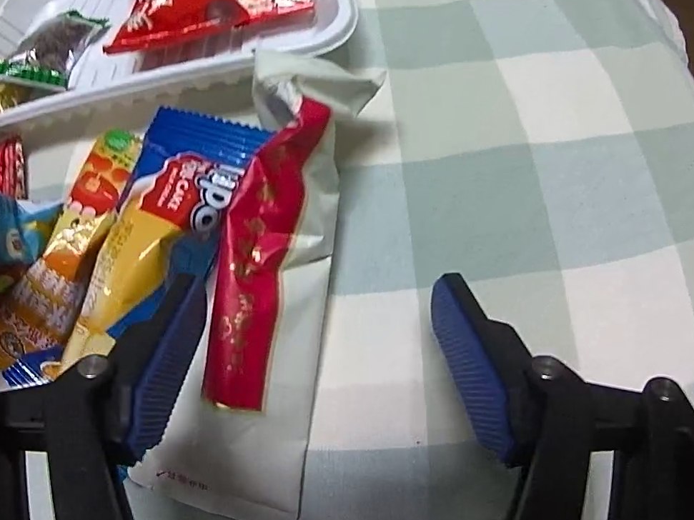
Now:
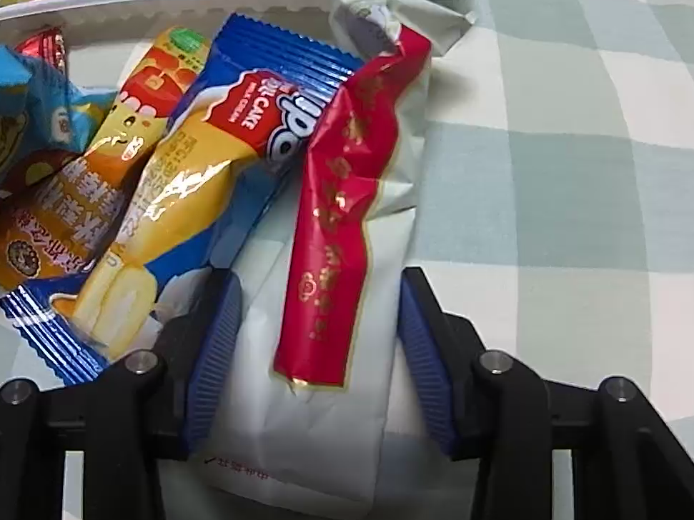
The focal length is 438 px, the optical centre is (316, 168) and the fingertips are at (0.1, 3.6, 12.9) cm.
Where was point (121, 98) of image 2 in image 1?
[67, 204]
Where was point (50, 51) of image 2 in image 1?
[10, 161]
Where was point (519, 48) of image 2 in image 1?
[416, 79]
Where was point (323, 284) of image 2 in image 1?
[237, 326]
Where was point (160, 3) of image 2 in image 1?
[91, 103]
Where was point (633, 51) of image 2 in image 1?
[533, 51]
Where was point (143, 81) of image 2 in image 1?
[83, 185]
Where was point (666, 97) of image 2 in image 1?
[572, 89]
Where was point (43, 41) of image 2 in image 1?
[4, 151]
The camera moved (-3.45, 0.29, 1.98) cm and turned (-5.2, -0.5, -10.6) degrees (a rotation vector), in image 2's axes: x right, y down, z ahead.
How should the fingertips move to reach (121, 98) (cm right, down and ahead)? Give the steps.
Match in image 1: (67, 204)
Lens distortion: too large to triangulate
Depth by eye ≈ 13.6 cm
Right of the camera ≈ -6.6 cm
Down from the camera ≈ -2.4 cm
From the fingertips = (right, down, depth) - fingertips = (-6.6, -2.4, 13.6) - (0.1, 3.6, 12.9) = (-6.7, -6.0, 0.7) cm
If I closed now, would that point be between the fingertips? no
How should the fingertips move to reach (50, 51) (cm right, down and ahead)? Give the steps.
Match in image 1: (10, 161)
Lens distortion: too large to triangulate
Depth by eye ≈ 17.0 cm
Right of the camera ≈ -12.3 cm
Down from the camera ≈ -5.4 cm
From the fingertips = (right, down, depth) - fingertips = (-12.3, -5.4, 17.0) - (0.1, 3.6, 12.9) = (-12.4, -9.0, 4.1) cm
If I closed now, would that point be between the fingertips? no
